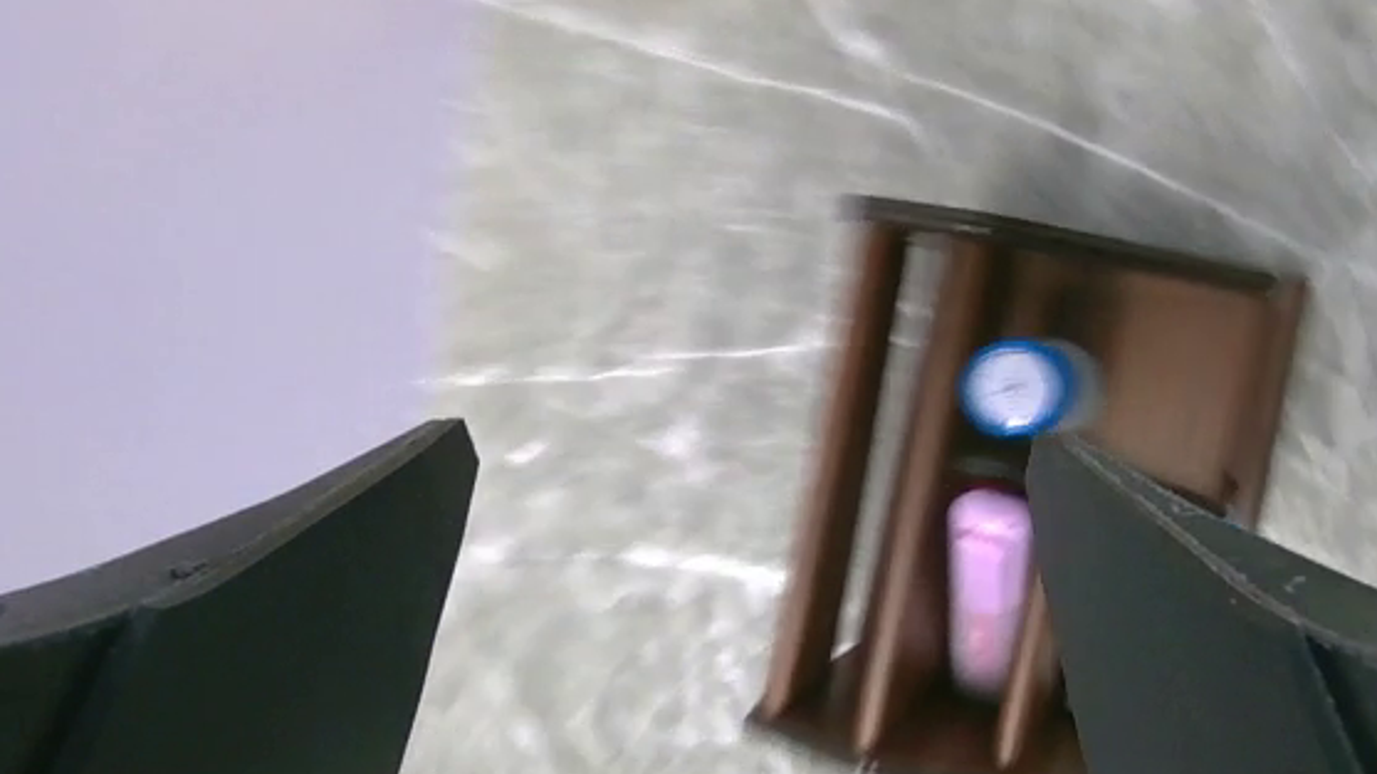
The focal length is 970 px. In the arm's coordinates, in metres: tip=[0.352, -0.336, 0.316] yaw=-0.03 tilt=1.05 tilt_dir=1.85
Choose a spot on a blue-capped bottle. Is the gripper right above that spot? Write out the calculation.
Blue-capped bottle: pixel (1024, 387)
Spot straight below the gripper: (1014, 439)
Error right in the picture ≈ 0.004 m
Error up in the picture ≈ 0.015 m
Picture right, in the arm's axes = (cos(yaw), sin(yaw)) = (cos(-0.03), sin(-0.03)) = (1.000, -0.030)
Picture up, in the arm's axes = (-sin(yaw), cos(yaw)) = (0.030, 1.000)
Move = error right · picture right + error up · picture up = 0.004 · (1.000, -0.030) + 0.015 · (0.030, 1.000) = (0.004, 0.015) m
Goal = tip + move = (0.352, -0.336) + (0.004, 0.015) = (0.356, -0.321) m
Distance to move = √(0.004² + 0.015²) = 0.016 m
Lined up (within 0.02 m)? 0.016 < 0.02, so yes
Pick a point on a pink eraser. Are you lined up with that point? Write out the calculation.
Pink eraser: pixel (987, 587)
Spot straight below the gripper: (1014, 439)
Error right in the picture ≈ -0.017 m
Error up in the picture ≈ -0.048 m
Picture right, in the arm's axes = (cos(yaw), sin(yaw)) = (cos(-0.03), sin(-0.03)) = (1.000, -0.030)
Picture up, in the arm's axes = (-sin(yaw), cos(yaw)) = (0.030, 1.000)
Move = error right · picture right + error up · picture up = -0.017 · (1.000, -0.030) + (-0.048) · (0.030, 1.000) = (-0.018, -0.047) m
Goal = tip + move = (0.352, -0.336) + (-0.018, -0.047) = (0.334, -0.383) m
Distance to move = √((-0.018)² + (-0.047)²) = 0.050 m
Lined up (within 0.02 m)? 0.050 ≥ 0.02, so no
